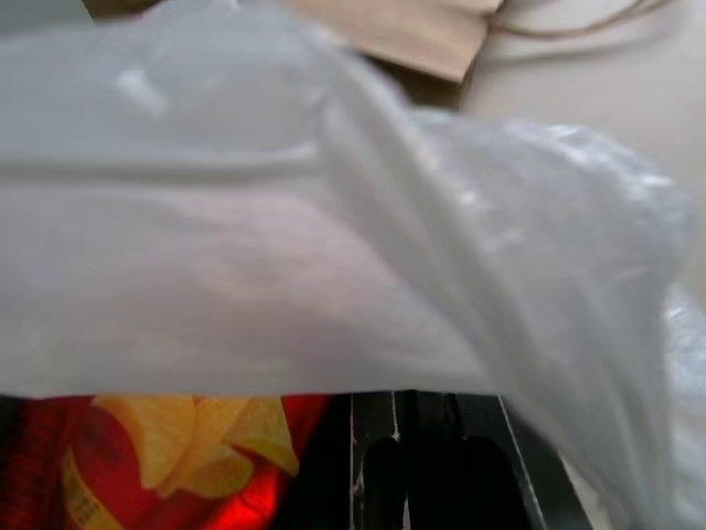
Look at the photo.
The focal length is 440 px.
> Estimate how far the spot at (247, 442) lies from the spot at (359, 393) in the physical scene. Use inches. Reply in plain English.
The 3D distance between the spot at (359, 393) and the spot at (247, 442) comes to 0.7 inches.
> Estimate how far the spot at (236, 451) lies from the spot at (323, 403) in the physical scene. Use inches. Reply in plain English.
The 3D distance between the spot at (323, 403) and the spot at (236, 451) comes to 0.6 inches.
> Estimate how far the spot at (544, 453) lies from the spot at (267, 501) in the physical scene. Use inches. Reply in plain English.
The 3D distance between the spot at (267, 501) and the spot at (544, 453) comes to 1.6 inches.
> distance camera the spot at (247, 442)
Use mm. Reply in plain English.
Relative to the camera, the spot at (247, 442) sits at a depth of 67 millimeters.
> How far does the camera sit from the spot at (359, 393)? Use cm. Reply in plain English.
The camera sees the spot at (359, 393) at a depth of 6.8 centimeters.
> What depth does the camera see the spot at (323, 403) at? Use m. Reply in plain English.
Looking through the camera, the spot at (323, 403) is about 0.068 meters away.
